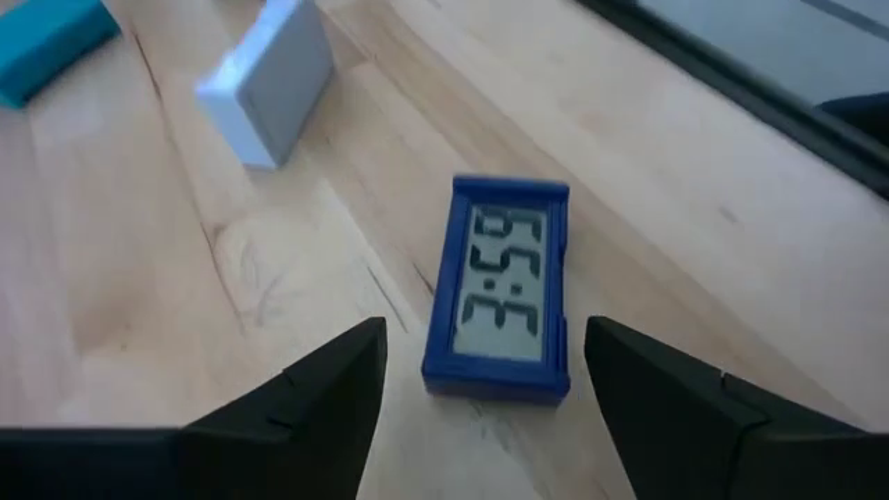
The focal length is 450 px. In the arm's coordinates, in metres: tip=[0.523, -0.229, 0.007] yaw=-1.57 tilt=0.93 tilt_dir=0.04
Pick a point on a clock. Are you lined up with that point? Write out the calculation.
Clock: pixel (502, 302)
Where the gripper would land if it went straight down: (490, 337)
Error right in the image ~ 0.003 m
Error up in the image ~ 0.010 m
Image right, in the arm's axes = (cos(yaw), sin(yaw)) = (cos(-1.57), sin(-1.57)) = (0.001, -1.000)
Image up, in the arm's axes = (-sin(yaw), cos(yaw)) = (1.000, 0.001)
Move = error right * image right + error up * image up = 0.003 * (0.001, -1.000) + 0.010 * (1.000, 0.001) = (0.010, -0.003) m
Goal = tip + move = (0.523, -0.229) + (0.010, -0.003) = (0.533, -0.232) m
Distance to move = sqrt(0.010**2 + (-0.003)**2) = 0.010 m
Lined up (within 0.02 m)? 0.010 < 0.02, so yes
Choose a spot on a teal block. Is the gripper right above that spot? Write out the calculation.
Teal block: pixel (50, 40)
Where the gripper would land if it went straight down: (490, 337)
Error right in the image ~ -0.185 m
Error up in the image ~ 0.142 m
Image right, in the arm's axes = (cos(yaw), sin(yaw)) = (cos(-1.57), sin(-1.57)) = (0.001, -1.000)
Image up, in the arm's axes = (-sin(yaw), cos(yaw)) = (1.000, 0.001)
Move = error right * image right + error up * image up = -0.185 * (0.001, -1.000) + 0.142 * (1.000, 0.001) = (0.142, 0.185) m
Goal = tip + move = (0.523, -0.229) + (0.142, 0.185) = (0.665, -0.044) m
Distance to move = sqrt(0.142**2 + 0.185**2) = 0.233 m
Lined up (within 0.02 m)? 0.233 >= 0.02, so no
